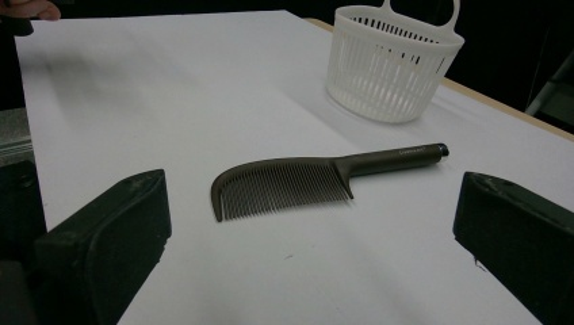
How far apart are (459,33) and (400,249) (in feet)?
6.260

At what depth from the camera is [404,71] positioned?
290 mm

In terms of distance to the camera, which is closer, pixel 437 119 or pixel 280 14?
pixel 437 119

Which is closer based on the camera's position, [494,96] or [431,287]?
[431,287]

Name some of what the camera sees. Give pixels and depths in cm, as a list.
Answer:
- comb (291,180): 23.4 cm
- basket (394,64): 28.7 cm

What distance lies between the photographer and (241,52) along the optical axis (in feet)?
1.486

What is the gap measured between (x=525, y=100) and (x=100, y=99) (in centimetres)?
190.7

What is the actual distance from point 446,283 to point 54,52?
498 millimetres

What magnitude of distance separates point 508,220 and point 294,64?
15.88 inches

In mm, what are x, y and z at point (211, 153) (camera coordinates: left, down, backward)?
(66, -7, -261)

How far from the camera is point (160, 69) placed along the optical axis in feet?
1.238

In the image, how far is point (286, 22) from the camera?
1.996 feet

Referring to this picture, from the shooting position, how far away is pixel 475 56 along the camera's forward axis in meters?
1.564

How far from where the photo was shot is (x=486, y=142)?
329 millimetres

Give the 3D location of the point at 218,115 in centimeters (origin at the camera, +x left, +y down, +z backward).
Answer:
(7.1, -4.9, -30.9)

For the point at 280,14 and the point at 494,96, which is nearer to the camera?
the point at 280,14

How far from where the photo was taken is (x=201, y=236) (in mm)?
195

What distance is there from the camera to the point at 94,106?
296 millimetres
